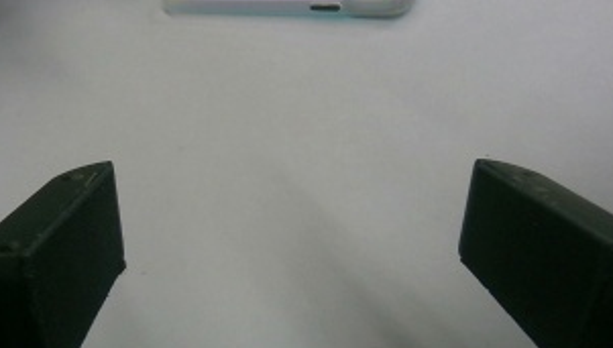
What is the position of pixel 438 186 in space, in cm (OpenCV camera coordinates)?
(4.9, 0.5, 17.4)

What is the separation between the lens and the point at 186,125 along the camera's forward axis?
211mm

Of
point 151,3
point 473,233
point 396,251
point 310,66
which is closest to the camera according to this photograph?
point 473,233

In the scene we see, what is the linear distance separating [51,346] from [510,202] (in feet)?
0.283

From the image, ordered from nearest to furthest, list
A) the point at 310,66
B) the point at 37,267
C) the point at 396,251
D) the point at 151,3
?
the point at 37,267 → the point at 396,251 → the point at 310,66 → the point at 151,3

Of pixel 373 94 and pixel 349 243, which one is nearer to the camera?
pixel 349 243

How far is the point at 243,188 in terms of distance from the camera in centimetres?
18.5

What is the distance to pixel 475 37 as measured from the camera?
0.709 ft

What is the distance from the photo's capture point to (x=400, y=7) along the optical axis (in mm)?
235

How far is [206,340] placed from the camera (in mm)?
151

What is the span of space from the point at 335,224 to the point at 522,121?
0.086 m

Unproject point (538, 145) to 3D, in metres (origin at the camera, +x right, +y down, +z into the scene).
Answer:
(0.087, -0.011, 0.178)

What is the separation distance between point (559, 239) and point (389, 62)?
0.491 ft

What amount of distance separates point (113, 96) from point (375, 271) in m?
0.166

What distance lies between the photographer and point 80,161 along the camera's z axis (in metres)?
0.208

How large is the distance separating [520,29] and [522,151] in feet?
0.228

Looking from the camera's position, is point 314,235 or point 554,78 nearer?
point 314,235

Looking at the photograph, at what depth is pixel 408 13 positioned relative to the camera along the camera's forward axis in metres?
0.232

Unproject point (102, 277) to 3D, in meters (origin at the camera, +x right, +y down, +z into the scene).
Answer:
(-0.042, 0.021, 0.086)

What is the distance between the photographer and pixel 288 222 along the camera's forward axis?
17.3cm

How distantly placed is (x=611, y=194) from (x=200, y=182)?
0.153m

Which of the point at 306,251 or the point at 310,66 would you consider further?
the point at 310,66

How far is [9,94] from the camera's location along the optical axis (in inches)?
9.66
